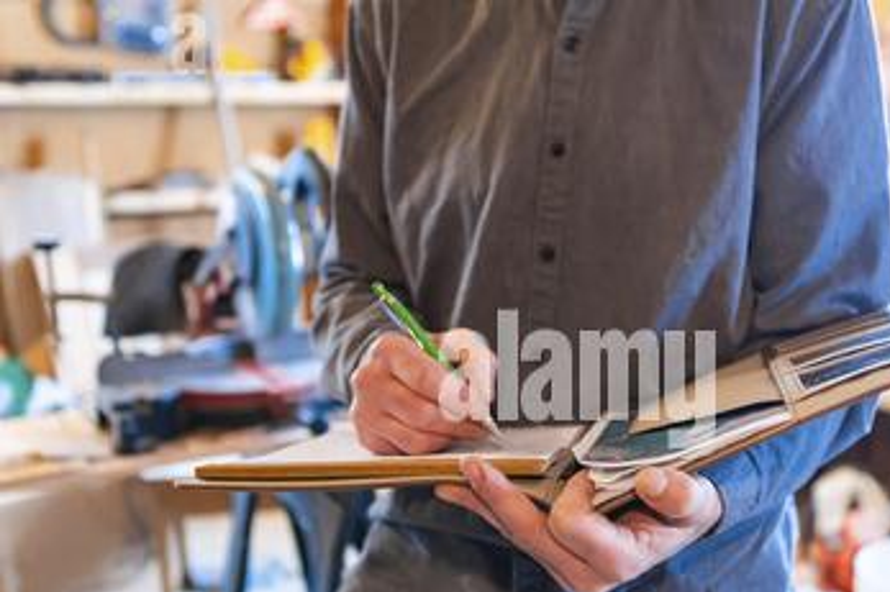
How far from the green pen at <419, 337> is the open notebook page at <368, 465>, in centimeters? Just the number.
9.5
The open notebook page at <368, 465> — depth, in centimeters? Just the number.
113.0
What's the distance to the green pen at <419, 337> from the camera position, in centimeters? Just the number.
117.2
